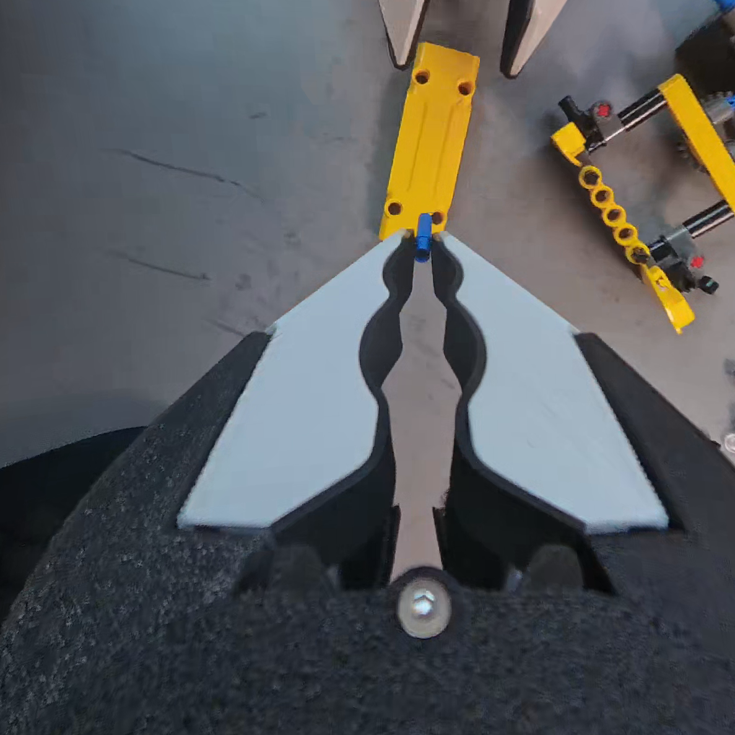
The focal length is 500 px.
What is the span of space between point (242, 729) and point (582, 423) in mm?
55

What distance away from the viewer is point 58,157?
182 mm

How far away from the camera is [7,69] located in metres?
0.174

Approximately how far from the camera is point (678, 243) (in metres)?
0.167

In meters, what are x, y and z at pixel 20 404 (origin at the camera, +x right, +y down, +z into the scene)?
(-0.124, 0.009, 0.206)

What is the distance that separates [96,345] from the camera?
20.0 cm

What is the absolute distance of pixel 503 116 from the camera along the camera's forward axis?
17.2 centimetres

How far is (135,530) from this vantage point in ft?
0.233

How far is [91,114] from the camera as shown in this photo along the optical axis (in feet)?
0.582

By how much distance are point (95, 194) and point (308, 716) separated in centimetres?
18.8

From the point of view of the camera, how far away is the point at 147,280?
19.3 centimetres

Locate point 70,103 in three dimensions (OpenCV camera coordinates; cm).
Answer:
(-10.3, -9.6, 17.7)

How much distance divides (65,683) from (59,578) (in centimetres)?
1.2

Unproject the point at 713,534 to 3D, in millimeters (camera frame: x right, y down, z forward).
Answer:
(44, 20, 62)

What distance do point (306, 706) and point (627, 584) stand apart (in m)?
0.036

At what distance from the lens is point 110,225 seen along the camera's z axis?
0.616 ft
